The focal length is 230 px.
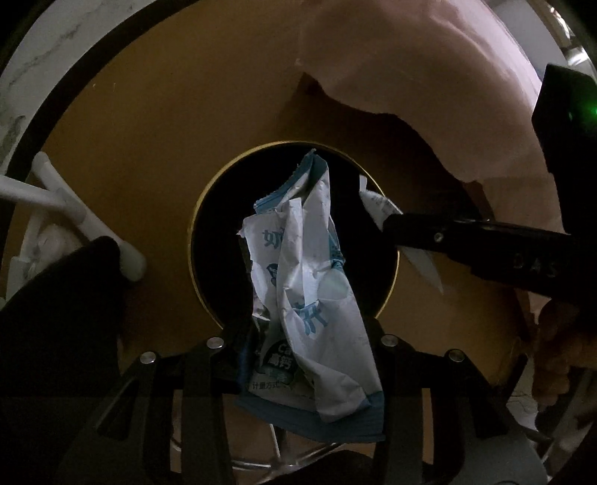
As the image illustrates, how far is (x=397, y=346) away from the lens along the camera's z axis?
0.229ft

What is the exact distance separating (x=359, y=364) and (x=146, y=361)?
7.2 centimetres

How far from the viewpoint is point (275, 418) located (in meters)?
0.06

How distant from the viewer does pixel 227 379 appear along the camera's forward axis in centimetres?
6.2

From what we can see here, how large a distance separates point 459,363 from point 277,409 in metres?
0.07

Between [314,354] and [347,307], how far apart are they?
0.02 m

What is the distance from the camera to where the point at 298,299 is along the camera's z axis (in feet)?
0.26

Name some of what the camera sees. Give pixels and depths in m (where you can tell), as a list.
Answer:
- pink rug (429, 74)
- white sachet (376, 201)
- crumpled blue-and-white snack wrapper (309, 298): 0.081 m
- gold-rimmed trash bin (224, 208)
- brown floor (167, 131)

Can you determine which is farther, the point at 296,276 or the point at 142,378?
the point at 296,276

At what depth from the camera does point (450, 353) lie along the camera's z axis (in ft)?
0.20

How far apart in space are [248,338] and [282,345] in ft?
0.04

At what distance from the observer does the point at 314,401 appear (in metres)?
0.07

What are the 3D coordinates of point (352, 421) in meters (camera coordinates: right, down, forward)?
(0.016, 0.053, 0.054)

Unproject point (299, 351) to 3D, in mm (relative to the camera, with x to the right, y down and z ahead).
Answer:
(0, 34, 71)

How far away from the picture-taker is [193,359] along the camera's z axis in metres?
0.06

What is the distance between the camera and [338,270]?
3.44 inches

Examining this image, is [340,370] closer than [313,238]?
Yes

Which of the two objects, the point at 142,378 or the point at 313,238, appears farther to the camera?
the point at 313,238
